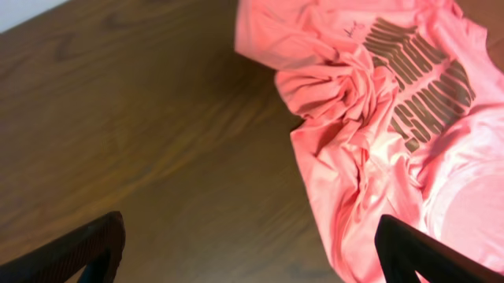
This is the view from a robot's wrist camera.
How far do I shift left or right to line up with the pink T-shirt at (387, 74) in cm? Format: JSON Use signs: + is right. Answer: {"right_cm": 18.0}
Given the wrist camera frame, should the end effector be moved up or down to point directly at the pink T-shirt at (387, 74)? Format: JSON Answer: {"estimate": "up"}
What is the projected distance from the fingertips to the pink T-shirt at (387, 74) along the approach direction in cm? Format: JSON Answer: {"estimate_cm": 26.9}
